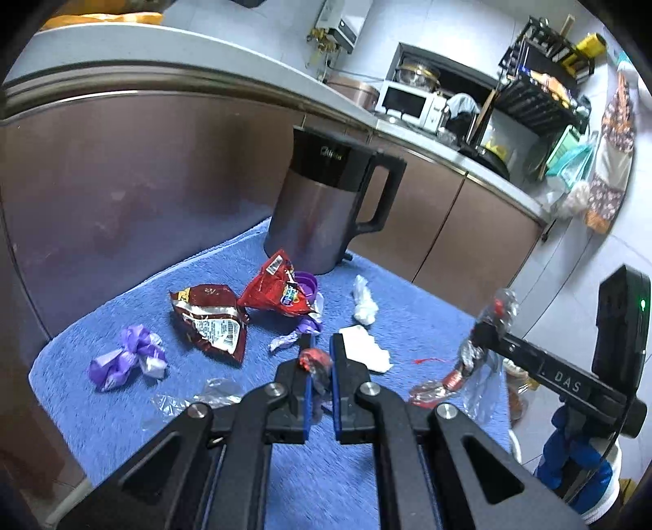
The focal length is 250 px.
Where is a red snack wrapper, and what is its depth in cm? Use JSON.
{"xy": [275, 289], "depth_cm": 30.4}
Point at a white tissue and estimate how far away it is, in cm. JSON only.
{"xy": [365, 312], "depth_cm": 36.2}
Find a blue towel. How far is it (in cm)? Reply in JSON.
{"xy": [322, 484], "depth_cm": 17.4}
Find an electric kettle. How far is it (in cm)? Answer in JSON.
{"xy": [313, 225], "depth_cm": 40.2}
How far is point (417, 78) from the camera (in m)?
1.130
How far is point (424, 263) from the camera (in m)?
1.118
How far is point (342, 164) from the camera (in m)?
0.350
